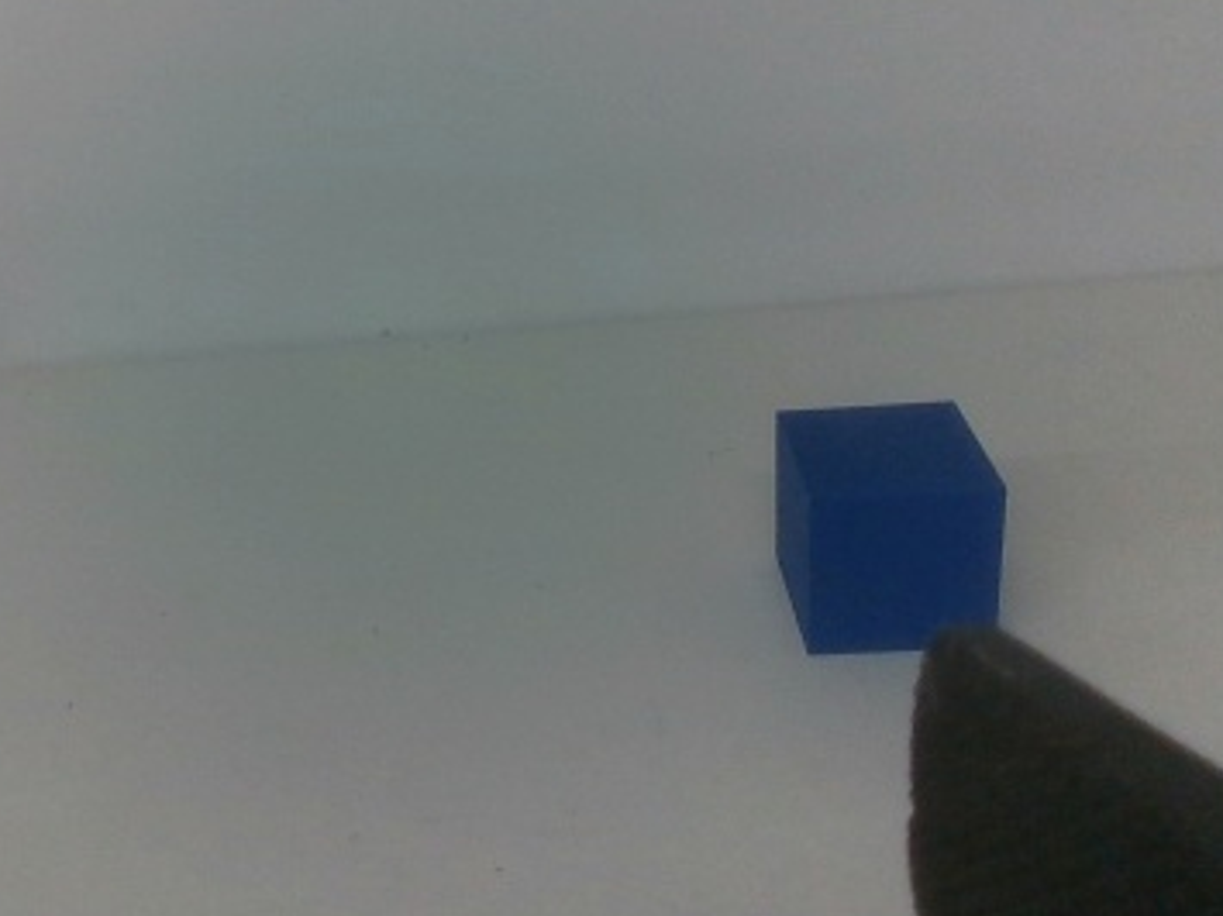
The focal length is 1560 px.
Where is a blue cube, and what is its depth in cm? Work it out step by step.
Pixel: (887, 525)
Opposite edges: (890, 404), (890, 649)
Size in the image = 649 - 404 = 245 px
Actual size ≈ 6.7 cm
Distance from the camera = focal length · actual size / size in the image = 1560 · 6.7 / 245 = 42.7 cm
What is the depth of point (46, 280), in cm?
63.8
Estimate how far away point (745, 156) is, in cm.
60.6
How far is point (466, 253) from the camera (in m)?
0.627
